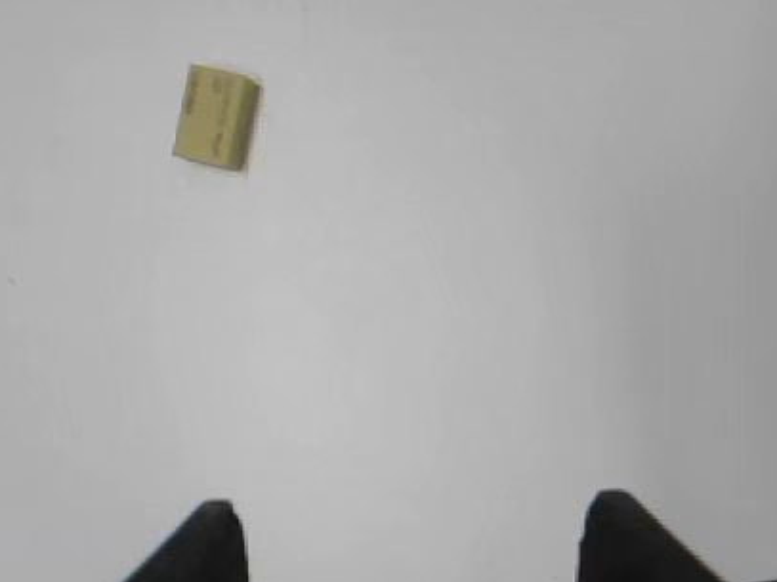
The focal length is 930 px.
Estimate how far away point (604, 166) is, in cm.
31.1
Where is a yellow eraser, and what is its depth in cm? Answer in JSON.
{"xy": [222, 98], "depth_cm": 31.6}
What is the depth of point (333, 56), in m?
0.320
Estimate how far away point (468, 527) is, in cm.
32.6
